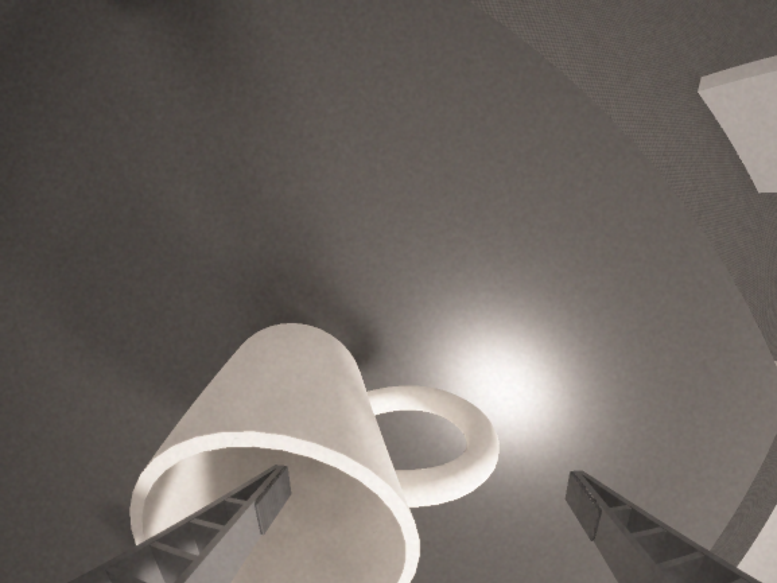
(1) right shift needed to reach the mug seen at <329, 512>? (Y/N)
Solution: N
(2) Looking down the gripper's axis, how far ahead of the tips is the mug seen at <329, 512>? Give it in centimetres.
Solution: 2.4 cm
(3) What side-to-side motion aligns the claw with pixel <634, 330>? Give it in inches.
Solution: Right: 5.2 in
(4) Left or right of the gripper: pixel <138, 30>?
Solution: Left
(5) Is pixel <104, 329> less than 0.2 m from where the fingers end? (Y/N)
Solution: Y
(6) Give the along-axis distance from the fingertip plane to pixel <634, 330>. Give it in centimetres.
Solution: 12.7 cm
